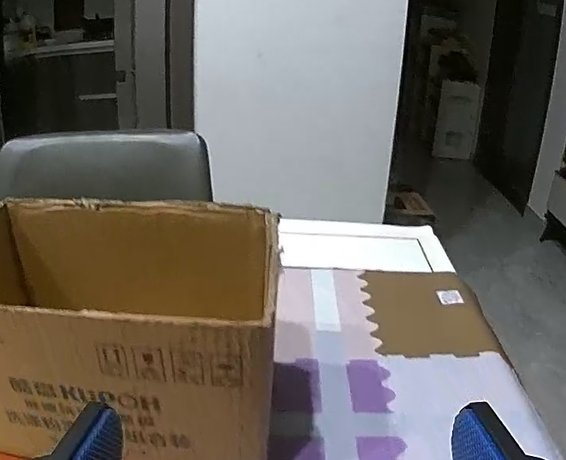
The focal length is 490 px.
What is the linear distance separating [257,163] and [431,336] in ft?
3.51

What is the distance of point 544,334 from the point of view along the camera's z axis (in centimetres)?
165.0

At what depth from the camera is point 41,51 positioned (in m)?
3.12

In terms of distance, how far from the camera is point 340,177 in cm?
149.9

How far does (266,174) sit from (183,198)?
773 mm

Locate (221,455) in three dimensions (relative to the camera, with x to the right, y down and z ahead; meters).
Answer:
(-0.040, 0.143, 0.289)

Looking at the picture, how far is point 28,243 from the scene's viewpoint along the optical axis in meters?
0.38

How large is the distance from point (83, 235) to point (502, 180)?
3.11m

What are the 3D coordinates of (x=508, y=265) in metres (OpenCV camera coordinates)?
(1.050, 0.151, 2.121)

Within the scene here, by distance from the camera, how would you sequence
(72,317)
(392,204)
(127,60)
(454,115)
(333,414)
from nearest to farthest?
(72,317) → (333,414) → (127,60) → (392,204) → (454,115)

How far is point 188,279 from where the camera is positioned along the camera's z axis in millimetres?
397

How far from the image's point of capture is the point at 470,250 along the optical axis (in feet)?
7.36

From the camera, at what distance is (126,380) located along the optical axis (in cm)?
25.9

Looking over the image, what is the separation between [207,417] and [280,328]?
0.718ft

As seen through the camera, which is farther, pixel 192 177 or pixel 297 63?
pixel 297 63

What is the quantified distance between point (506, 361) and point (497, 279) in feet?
5.64

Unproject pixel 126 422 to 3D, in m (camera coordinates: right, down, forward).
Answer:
(-0.097, 0.118, 0.277)

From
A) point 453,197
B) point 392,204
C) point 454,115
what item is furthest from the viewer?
point 454,115

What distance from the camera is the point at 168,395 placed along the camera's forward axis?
0.26 metres

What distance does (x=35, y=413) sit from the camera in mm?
278

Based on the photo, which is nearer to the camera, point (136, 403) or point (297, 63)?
point (136, 403)

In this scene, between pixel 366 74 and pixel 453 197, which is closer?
pixel 366 74

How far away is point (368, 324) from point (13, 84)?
3634mm
